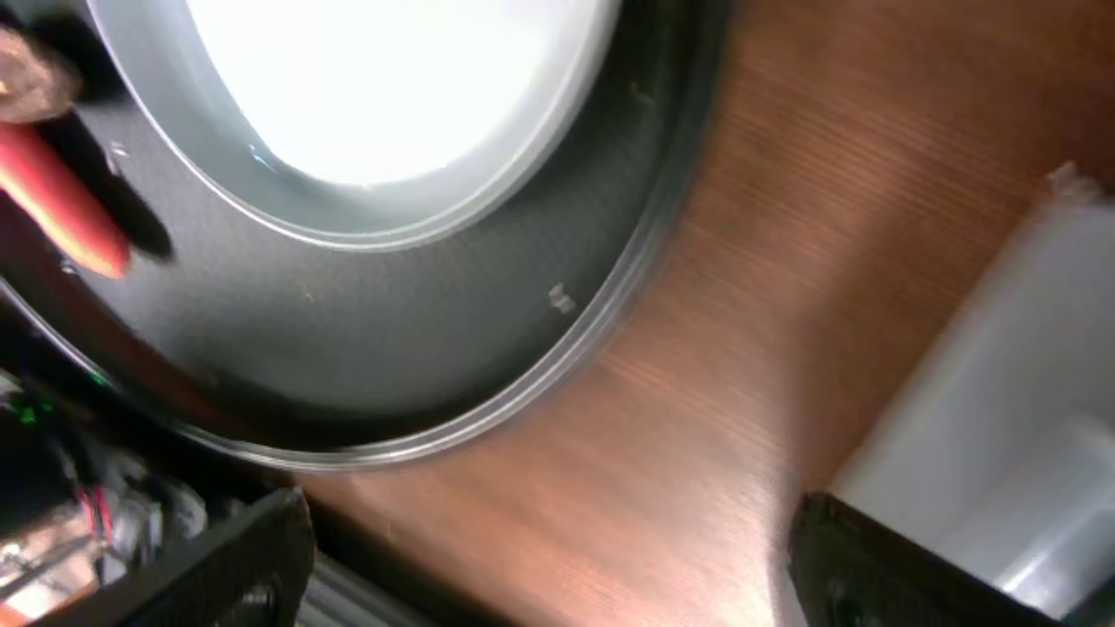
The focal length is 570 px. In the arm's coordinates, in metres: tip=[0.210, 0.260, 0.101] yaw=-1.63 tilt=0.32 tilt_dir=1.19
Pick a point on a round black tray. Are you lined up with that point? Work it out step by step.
Round black tray: pixel (319, 357)
Spot straight below the gripper: (649, 319)
Error right in the picture ≈ -0.139 m
Error up in the picture ≈ -0.032 m
Picture right, in the arm's axes = (cos(yaw), sin(yaw)) = (cos(-1.63), sin(-1.63)) = (-0.059, -0.998)
Picture up, in the arm's axes = (-sin(yaw), cos(yaw)) = (0.998, -0.059)
Move = error right × picture right + error up × picture up = -0.139 × (-0.059, -0.998) + (-0.032) × (0.998, -0.059) = (-0.024, 0.141) m
New position = tip + move = (0.210, 0.260) + (-0.024, 0.141) = (0.186, 0.401) m
Distance to move = √((-0.024)² + 0.141²) = 0.143 m
Lined up (within 0.02 m)? 0.143 ≥ 0.02, so no
